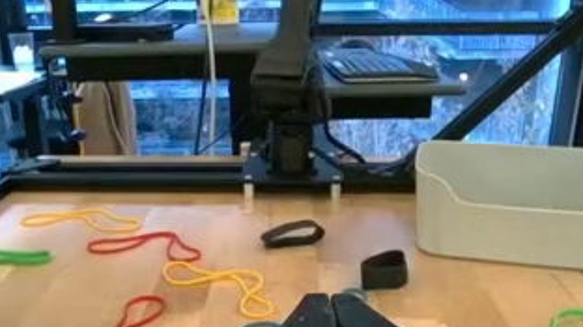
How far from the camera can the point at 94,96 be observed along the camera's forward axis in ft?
8.660

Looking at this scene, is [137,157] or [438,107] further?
[438,107]

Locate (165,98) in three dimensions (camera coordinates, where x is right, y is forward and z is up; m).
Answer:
(-0.670, 3.204, 0.341)

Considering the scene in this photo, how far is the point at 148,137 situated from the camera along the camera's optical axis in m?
3.237

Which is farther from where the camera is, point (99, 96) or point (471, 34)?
point (471, 34)

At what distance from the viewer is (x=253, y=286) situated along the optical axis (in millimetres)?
516

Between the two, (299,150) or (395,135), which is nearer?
(299,150)

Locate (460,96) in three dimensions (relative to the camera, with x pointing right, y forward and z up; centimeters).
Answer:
(31.5, 116.9, 12.4)

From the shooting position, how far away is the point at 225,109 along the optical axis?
1.241 metres

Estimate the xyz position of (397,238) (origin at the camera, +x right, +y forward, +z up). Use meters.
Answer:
(0.107, 0.622, -0.077)

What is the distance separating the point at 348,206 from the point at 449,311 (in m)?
0.254

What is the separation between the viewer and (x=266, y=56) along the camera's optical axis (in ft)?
2.386

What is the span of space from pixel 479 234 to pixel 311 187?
0.250 m

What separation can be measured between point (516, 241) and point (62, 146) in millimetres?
2271

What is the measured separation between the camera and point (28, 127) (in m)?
2.442

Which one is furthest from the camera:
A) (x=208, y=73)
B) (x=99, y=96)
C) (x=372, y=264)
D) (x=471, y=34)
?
(x=471, y=34)

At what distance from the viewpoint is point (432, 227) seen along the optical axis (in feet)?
1.872

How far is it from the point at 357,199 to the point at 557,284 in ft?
0.879

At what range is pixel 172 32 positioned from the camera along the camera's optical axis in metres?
1.189

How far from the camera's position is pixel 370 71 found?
1.207 metres

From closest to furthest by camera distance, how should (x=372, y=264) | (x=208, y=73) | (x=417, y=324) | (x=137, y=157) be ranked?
(x=417, y=324) → (x=372, y=264) → (x=137, y=157) → (x=208, y=73)

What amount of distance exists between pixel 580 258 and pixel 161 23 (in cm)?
93.9

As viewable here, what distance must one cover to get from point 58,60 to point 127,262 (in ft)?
2.227
